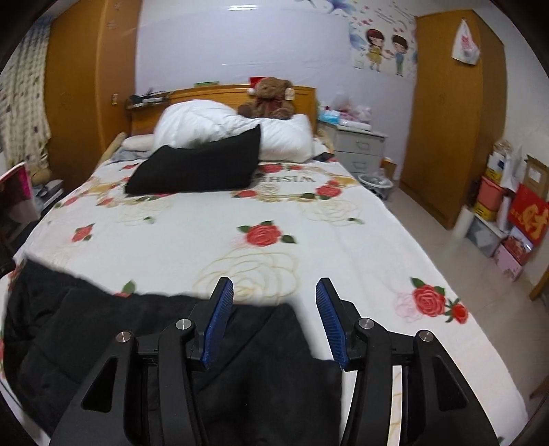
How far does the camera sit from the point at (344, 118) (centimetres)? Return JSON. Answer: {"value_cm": 126.7}
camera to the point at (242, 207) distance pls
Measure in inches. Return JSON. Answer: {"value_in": 24.3}
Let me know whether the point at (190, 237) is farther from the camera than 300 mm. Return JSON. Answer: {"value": true}
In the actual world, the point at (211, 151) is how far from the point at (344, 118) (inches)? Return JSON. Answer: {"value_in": 41.1}
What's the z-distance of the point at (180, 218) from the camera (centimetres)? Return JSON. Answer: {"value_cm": 55.2}
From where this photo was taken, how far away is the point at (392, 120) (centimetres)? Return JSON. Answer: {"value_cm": 150.4}
